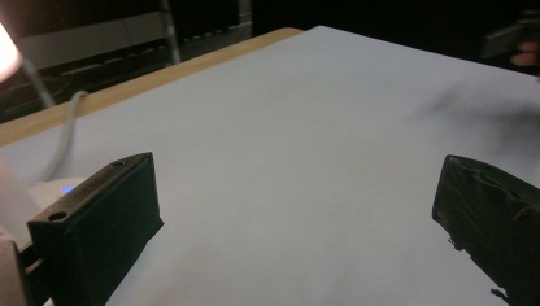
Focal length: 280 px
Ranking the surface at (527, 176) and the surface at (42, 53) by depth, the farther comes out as the surface at (42, 53).
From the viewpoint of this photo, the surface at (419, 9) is 73.5 cm away.
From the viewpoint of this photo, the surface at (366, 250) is 22.0 cm away.
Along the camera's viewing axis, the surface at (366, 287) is 19.8 cm out.
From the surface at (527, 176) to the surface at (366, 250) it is 20.2 cm.
